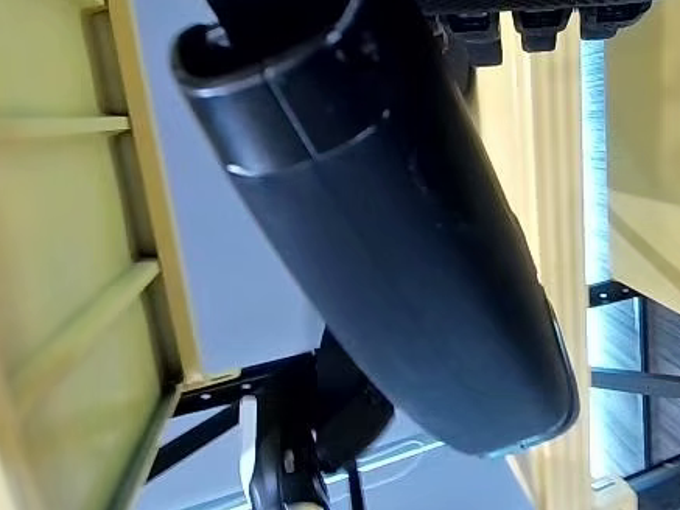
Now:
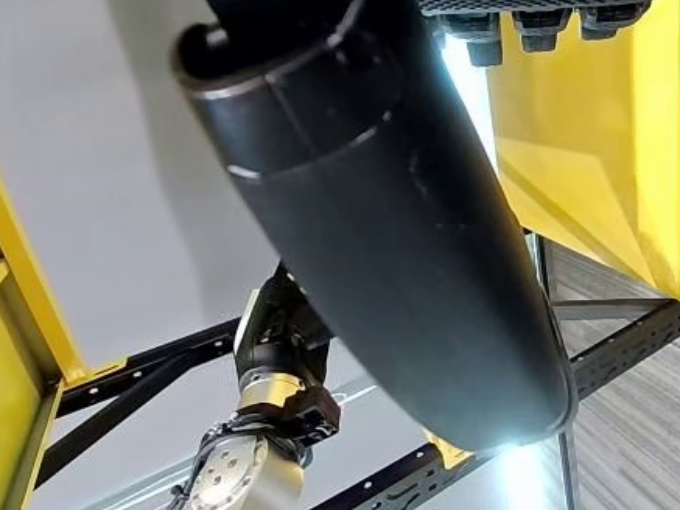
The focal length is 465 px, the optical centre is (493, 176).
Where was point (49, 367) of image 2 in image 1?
[173, 368]
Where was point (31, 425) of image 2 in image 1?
[149, 423]
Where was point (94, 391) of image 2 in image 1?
[206, 396]
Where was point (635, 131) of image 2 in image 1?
out of view
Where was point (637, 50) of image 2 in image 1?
out of view
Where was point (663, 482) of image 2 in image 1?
out of view
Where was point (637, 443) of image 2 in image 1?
out of view
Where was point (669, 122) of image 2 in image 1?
out of view
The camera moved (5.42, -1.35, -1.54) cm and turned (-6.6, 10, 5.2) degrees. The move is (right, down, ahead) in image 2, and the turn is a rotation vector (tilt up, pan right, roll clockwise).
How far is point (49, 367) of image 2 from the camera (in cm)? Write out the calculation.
Match in image 1: (173, 368)
Lens distortion: too large to triangulate
Depth: about 57.5 cm
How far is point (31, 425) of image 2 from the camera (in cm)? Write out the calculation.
Match in image 1: (149, 423)
Lens distortion: too large to triangulate
Depth: about 50.2 cm
